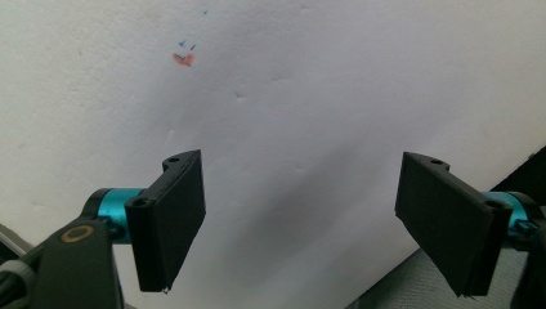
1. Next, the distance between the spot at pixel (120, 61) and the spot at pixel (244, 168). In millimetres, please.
76 mm
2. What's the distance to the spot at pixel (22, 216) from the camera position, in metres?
0.148 m
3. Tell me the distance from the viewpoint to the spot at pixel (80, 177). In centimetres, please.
14.1 cm
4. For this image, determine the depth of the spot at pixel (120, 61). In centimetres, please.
12.7 cm
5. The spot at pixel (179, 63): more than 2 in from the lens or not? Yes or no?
yes
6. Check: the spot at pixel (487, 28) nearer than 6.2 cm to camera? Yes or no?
no
